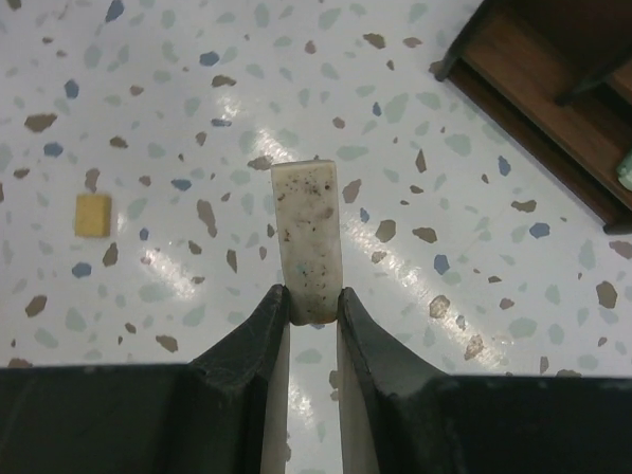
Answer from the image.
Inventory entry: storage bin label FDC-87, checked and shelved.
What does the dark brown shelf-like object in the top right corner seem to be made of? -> It seems to be made of wood.
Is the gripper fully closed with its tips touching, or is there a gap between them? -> The gripper is partly open, with a gap between its tips.
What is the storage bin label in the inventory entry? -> The storage bin label is FDC-87.
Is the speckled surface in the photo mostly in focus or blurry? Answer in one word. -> Focused
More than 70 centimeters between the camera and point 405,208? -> no
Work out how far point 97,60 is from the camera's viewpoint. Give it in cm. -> Its depth is about 33.9 centimeters.
